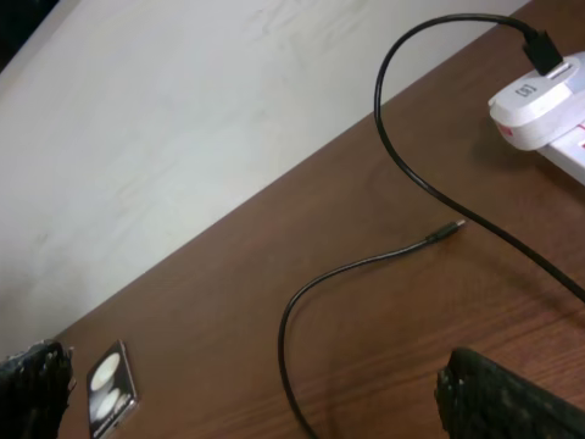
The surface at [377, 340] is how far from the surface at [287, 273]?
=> 156 millimetres.
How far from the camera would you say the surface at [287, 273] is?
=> 436 millimetres.
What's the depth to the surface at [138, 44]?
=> 521 millimetres.
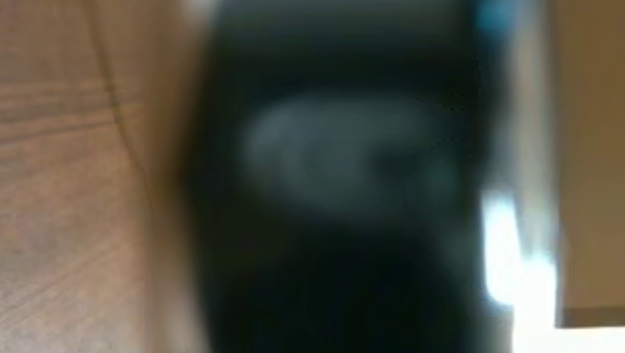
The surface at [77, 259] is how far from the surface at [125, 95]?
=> 114 millimetres.
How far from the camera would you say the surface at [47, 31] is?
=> 371 millimetres.
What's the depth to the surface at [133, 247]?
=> 425 millimetres.
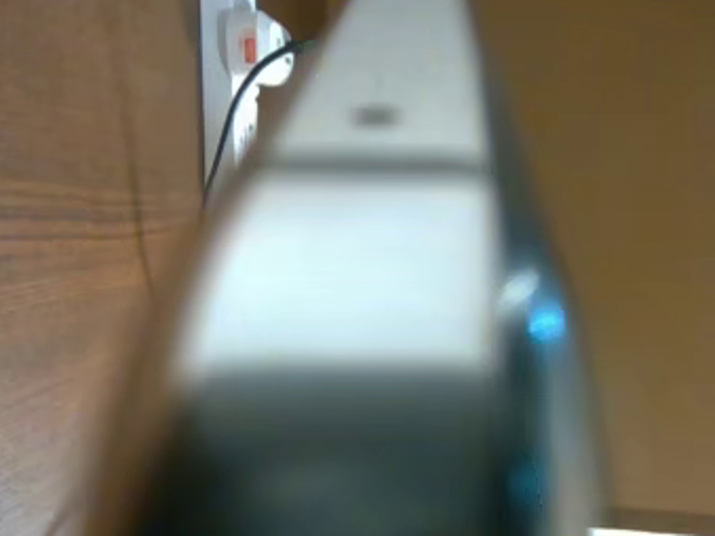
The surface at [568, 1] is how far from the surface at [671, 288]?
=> 379 millimetres.
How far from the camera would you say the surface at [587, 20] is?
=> 818 millimetres.
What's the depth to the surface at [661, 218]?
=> 825 millimetres.
